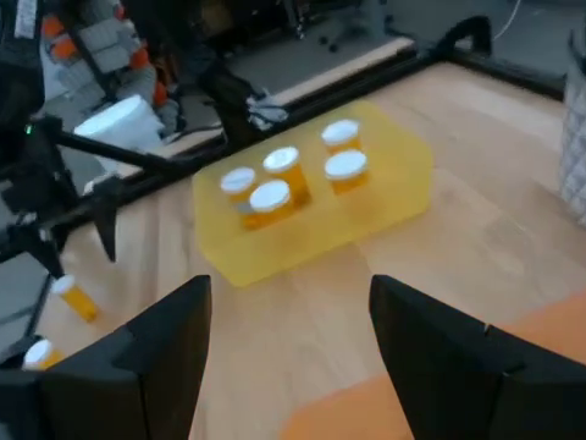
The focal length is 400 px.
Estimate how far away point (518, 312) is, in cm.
30.3
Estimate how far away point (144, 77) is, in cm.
282.8
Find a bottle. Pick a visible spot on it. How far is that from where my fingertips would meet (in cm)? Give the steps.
Where the fingertips would meet: at (290, 289), depth ≈ 10.9 cm
Bottle: at (346, 164), depth ≈ 41.8 cm
Forward = object depth - fingertip depth = 41.8 - 10.9 = 30.9 cm
Right of the fingertips ≈ 8.9 cm
Down from the fingertips ≈ -7.9 cm
Straight-line distance = √(forward² + right² + down²) = √(30.9² + 8.9² + (-7.9)²) = 33.1 cm
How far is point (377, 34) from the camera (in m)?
2.794
